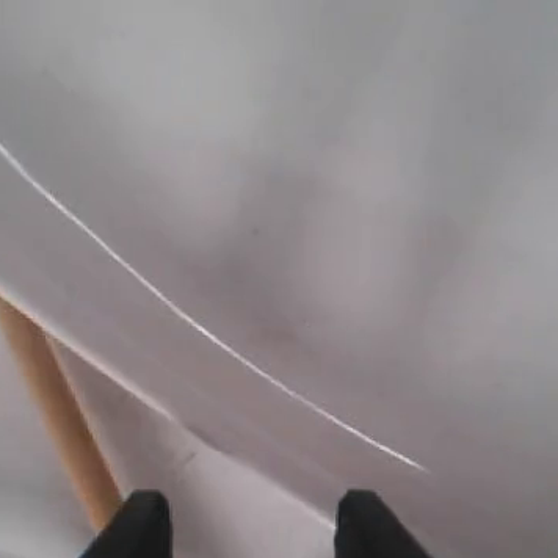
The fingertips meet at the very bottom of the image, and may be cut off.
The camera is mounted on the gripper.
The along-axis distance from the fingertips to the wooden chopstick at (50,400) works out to 1.3 inches.
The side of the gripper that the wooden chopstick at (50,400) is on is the left.
